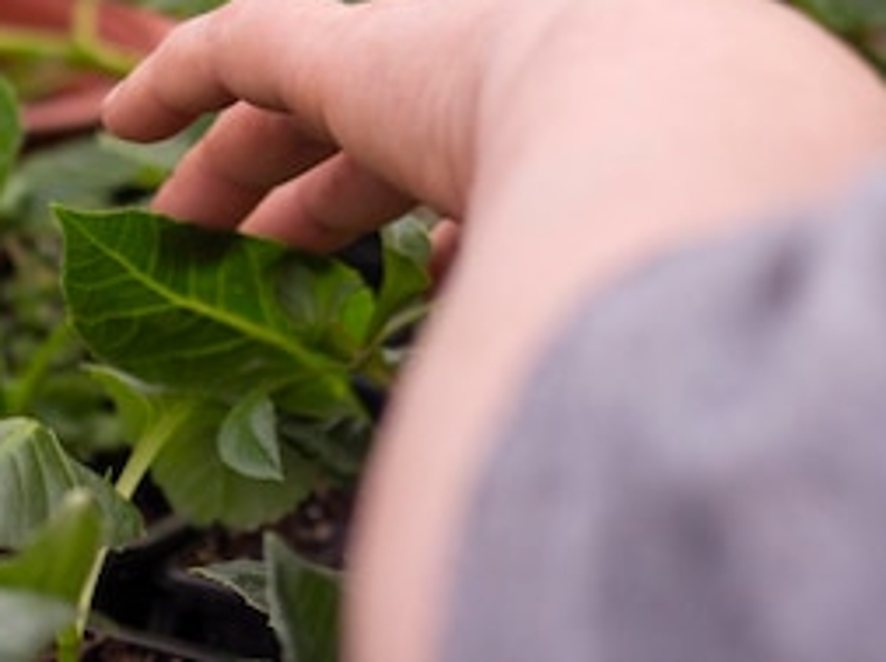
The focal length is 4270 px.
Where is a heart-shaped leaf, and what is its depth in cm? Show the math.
Position in the image: (208, 302)
Edge pixels: (64, 271), (362, 338)
Span in the image = √((362 - 64)² + (338 - 271)²) = 305 px
Real span ≈ 6.4 cm
Depth = focal length × real span / span in the image = 4270 × 6.4 / 305 = 89.6 cm
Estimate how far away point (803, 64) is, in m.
0.74
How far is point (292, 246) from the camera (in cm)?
89.3
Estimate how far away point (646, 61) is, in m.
0.73
